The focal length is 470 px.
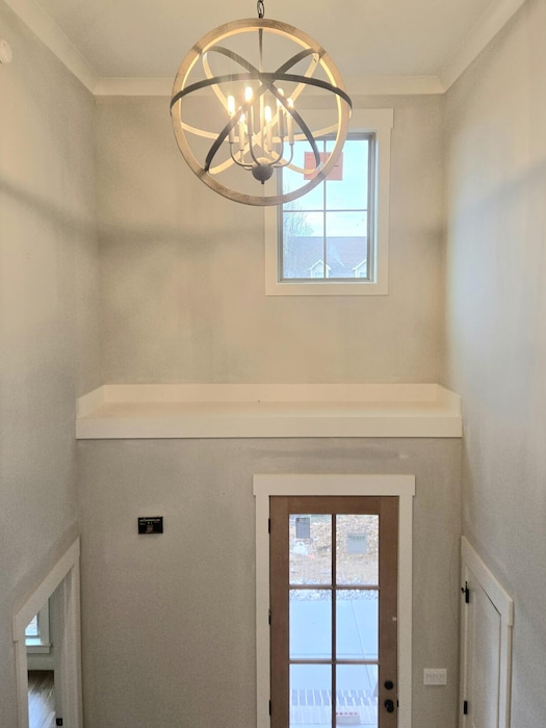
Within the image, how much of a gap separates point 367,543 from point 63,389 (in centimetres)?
195

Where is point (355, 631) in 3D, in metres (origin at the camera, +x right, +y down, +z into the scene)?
(0.49, 1.58, 2.88)

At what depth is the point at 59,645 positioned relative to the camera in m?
2.74

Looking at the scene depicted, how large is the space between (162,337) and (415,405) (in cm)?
169

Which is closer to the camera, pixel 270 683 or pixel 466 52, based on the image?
pixel 466 52

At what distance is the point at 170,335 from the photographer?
122 inches

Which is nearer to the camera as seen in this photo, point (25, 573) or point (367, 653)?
point (25, 573)

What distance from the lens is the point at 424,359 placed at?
123 inches

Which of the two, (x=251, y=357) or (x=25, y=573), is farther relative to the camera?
(x=251, y=357)

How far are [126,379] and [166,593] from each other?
1.33 metres

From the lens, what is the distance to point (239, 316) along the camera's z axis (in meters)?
3.08

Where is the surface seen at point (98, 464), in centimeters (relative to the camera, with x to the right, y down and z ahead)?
(-101, 58, 280)

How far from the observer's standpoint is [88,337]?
9.55ft

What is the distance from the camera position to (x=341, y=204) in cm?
310

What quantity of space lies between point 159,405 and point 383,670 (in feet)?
6.83

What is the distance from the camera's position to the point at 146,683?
9.48 feet

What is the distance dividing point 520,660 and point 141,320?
8.76 feet

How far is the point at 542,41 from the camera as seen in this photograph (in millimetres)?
1744

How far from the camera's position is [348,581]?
9.42ft

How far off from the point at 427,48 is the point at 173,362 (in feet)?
7.80

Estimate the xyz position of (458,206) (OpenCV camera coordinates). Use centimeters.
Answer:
(109, -93, 271)
